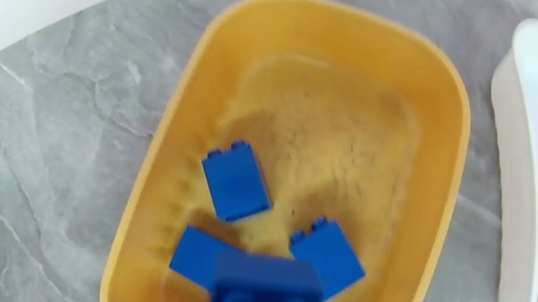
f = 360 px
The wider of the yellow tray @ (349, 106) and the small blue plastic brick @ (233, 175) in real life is the yellow tray.
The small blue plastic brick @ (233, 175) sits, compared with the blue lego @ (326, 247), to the left in the photo.
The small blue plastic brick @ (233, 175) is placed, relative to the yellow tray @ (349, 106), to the left in this shot.
